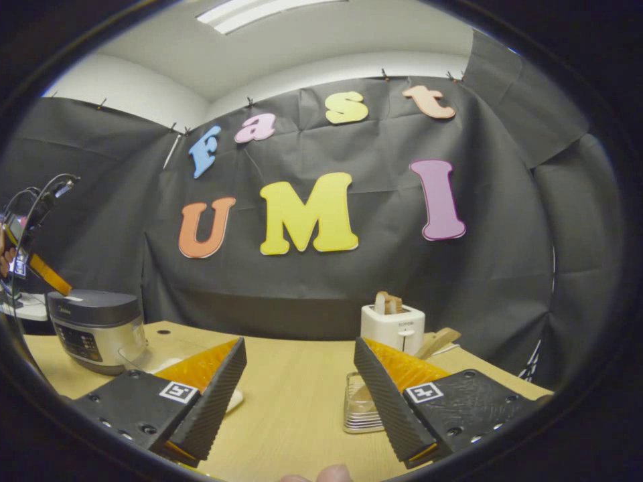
Taking depth into account, the spot at (236, 280) and the spot at (222, 191) are 493 millimetres apart.
The spot at (279, 207) is at a depth of 821 millimetres.
From where the picture was taken, the spot at (260, 289) is about 761 millimetres away.
Checking the spot at (222, 191) against the spot at (388, 327), the farther from the camera turns out to be the spot at (222, 191).
The spot at (393, 392) is at a depth of 70 millimetres.
The depth of the spot at (472, 231) is 617 millimetres.
